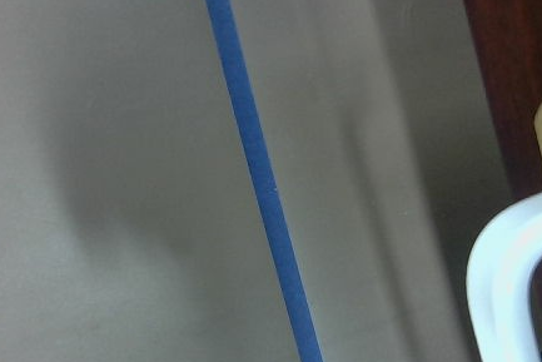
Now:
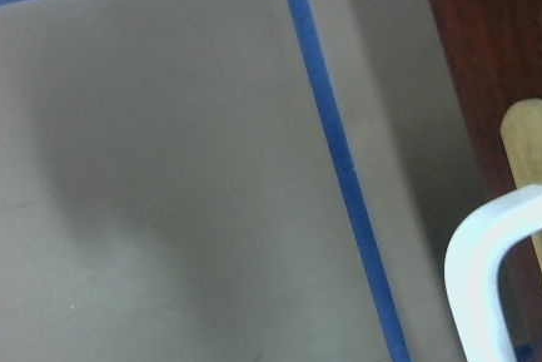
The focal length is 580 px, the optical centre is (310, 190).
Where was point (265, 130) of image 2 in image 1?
[176, 143]
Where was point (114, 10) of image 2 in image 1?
[6, 4]
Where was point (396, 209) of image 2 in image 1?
[322, 234]
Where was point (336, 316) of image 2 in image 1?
[250, 349]
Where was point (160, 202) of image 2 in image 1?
[53, 218]
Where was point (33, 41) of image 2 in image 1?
out of view
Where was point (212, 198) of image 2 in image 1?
[112, 216]
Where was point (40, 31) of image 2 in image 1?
out of view
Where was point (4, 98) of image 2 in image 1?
out of view
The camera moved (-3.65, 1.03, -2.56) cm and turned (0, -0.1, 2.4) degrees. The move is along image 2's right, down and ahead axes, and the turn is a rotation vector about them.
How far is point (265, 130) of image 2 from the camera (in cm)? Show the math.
In image 1: (176, 143)
Lens distortion: small
Without the rotation = (176, 143) rotated by (0, 0.1, -2.4) degrees = (175, 149)
Shift in x = 175 - 265 = -90 px
Pixels from centre = 175 - 310 = -135 px
Depth = (focal length · move right - pixels from centre · move ahead) / shift = (580 · (-3.65) - (-135) · (-2.56)) / (-90) = (-2117 - 345.6) / (-90) = -2462.6 / (-90) = 27.4 cm
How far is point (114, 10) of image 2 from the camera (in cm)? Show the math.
In image 1: (6, 4)
Lens distortion: small
Without the rotation = (6, 4) rotated by (0, 0.1, -2.4) degrees = (0, 17)
Shift in x = 0 - 114 = -114 px
Pixels from centre = 0 - 310 = -310 px
Depth = (focal length · move right - pixels from centre · move ahead) / shift = (580 · (-3.65) - (-310) · (-2.56)) / (-114) = (-2117 - 793.6) / (-114) = -2910.6 / (-114) = 25.5 cm
